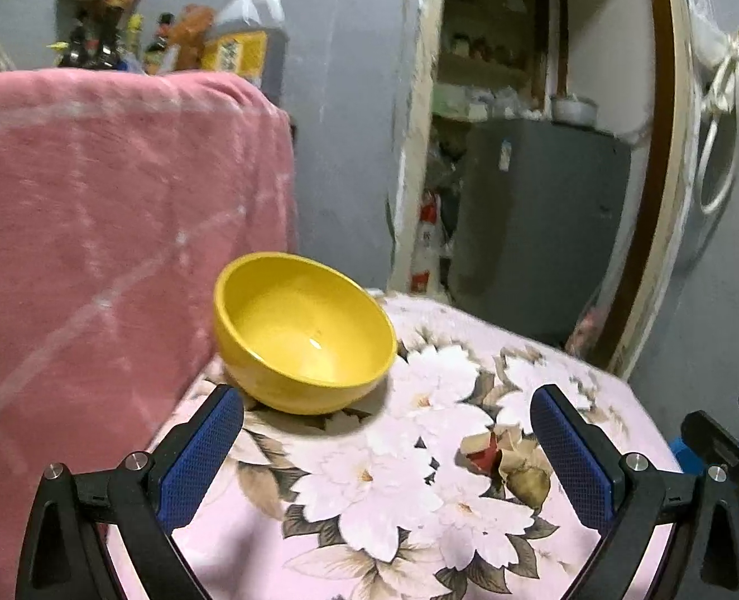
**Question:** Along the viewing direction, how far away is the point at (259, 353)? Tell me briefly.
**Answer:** The point at (259, 353) appears at a camera distance of 27 cm.

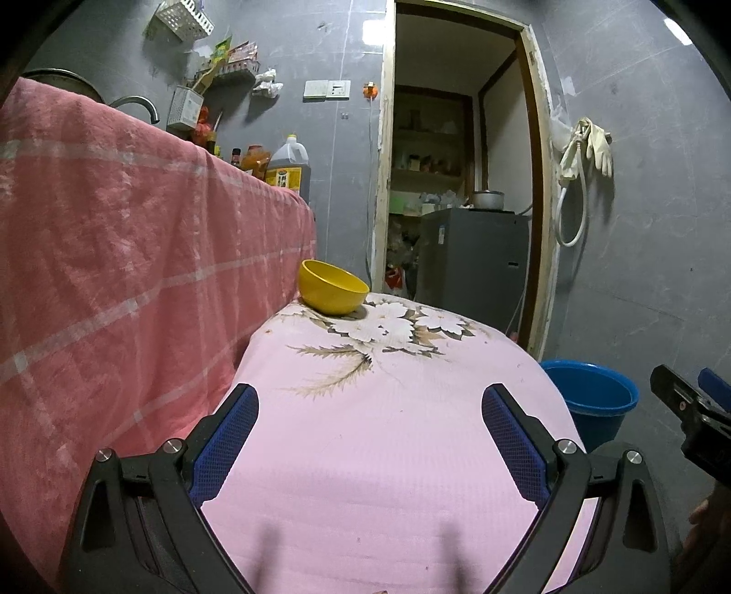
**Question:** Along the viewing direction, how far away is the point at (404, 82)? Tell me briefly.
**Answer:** The point at (404, 82) appears at a camera distance of 179 cm.

